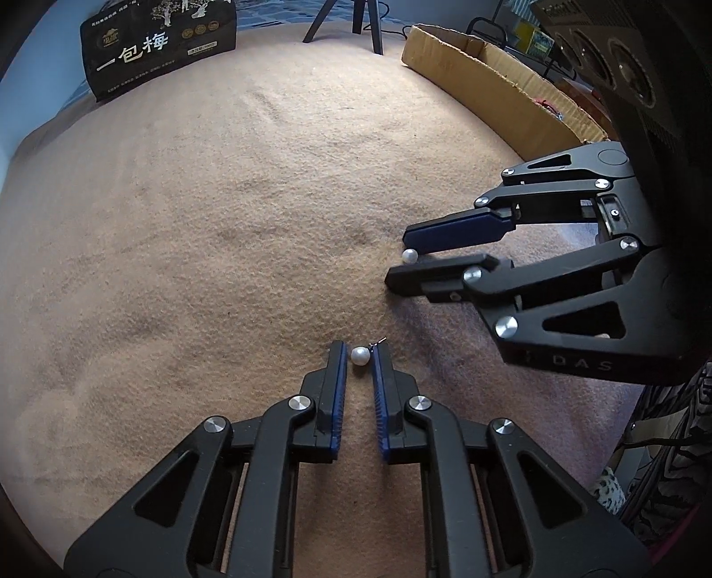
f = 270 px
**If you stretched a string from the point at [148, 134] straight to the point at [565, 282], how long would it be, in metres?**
0.301 m

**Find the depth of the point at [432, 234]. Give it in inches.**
5.2 in

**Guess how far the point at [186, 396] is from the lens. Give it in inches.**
3.9 in

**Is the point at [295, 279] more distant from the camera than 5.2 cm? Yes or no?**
Yes

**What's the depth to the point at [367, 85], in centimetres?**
23.2 cm

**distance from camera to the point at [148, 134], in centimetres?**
16.6 cm

